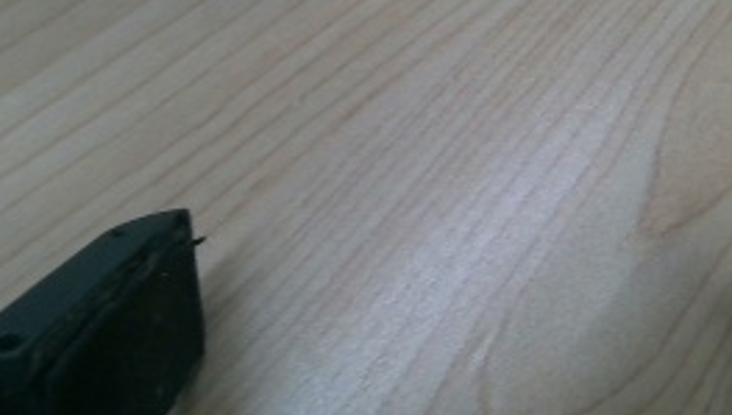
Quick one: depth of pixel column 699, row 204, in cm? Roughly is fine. 10 cm
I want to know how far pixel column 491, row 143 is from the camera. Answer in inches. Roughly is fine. 4 in
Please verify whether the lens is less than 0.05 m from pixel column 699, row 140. No
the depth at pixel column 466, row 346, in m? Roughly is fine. 0.10 m
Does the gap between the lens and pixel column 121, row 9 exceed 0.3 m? No
